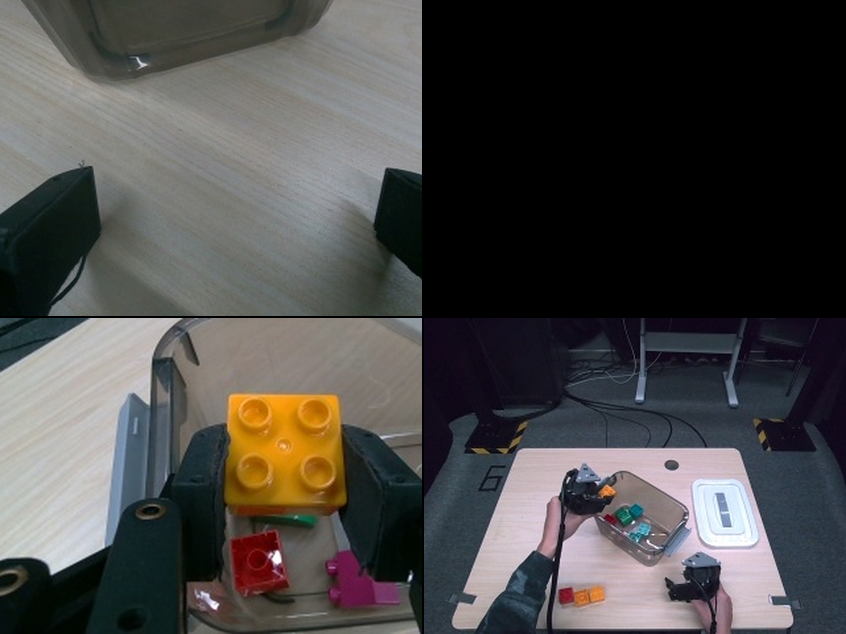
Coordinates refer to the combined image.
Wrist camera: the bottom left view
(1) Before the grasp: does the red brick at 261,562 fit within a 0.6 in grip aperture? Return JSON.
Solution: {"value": false}
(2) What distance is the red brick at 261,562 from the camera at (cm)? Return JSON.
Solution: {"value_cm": 22.1}
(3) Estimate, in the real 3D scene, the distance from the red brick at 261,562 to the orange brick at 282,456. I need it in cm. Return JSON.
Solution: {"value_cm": 14.1}
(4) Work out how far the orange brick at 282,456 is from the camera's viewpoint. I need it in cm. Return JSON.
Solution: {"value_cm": 10.0}
